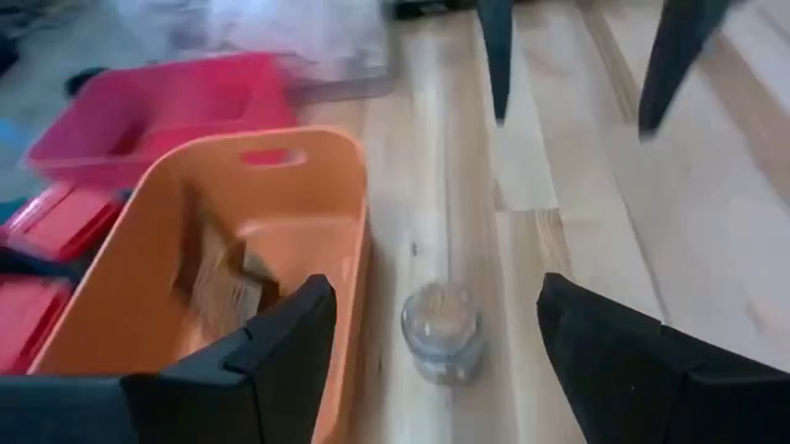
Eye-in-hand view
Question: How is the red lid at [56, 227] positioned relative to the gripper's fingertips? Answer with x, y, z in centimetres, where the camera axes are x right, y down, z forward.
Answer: -20.7, -1.8, 11.8

